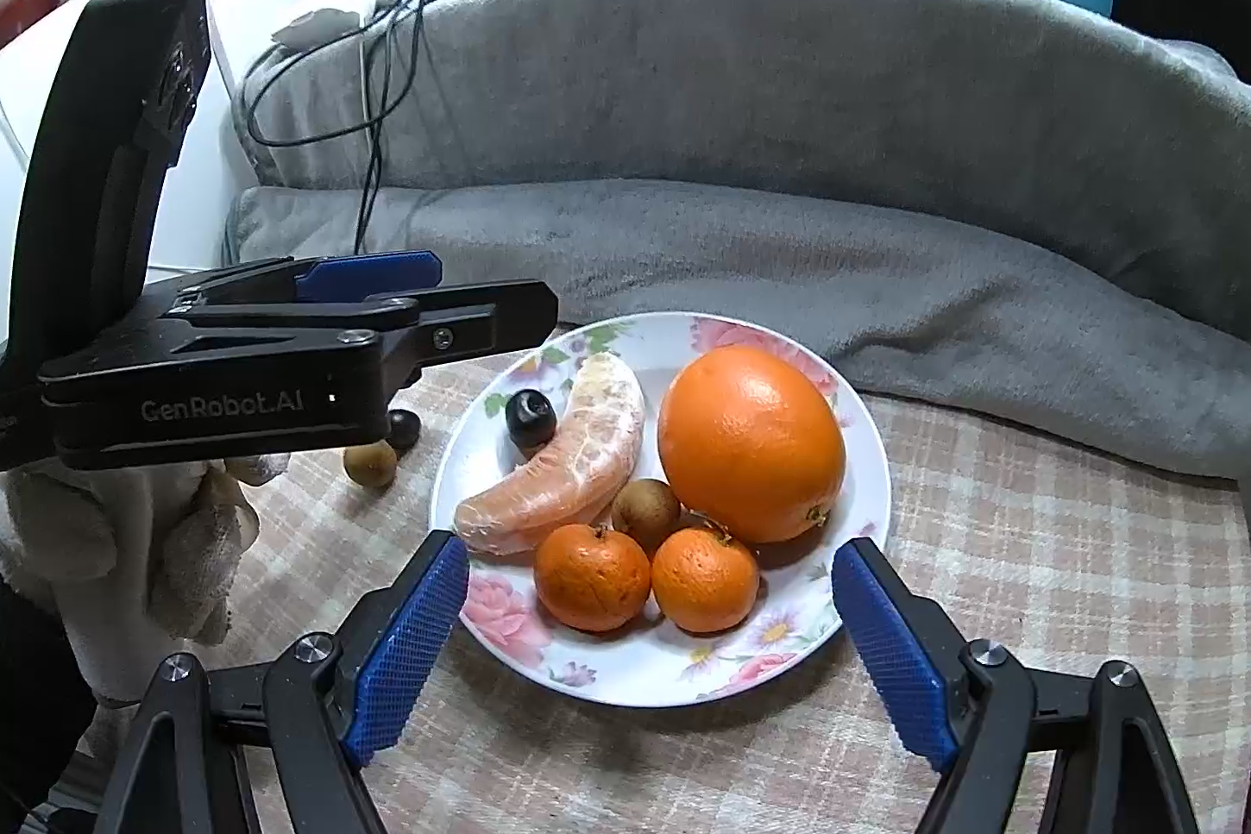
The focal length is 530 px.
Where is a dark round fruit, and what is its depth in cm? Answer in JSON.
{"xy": [532, 416], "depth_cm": 21.8}
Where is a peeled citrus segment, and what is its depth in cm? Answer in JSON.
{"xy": [574, 467], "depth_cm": 20.6}
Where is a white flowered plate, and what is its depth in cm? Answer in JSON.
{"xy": [867, 450], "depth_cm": 19.3}
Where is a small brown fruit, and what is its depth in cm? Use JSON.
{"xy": [647, 515], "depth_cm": 19.3}
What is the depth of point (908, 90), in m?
0.19
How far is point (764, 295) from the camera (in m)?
0.26
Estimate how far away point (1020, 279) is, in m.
0.20
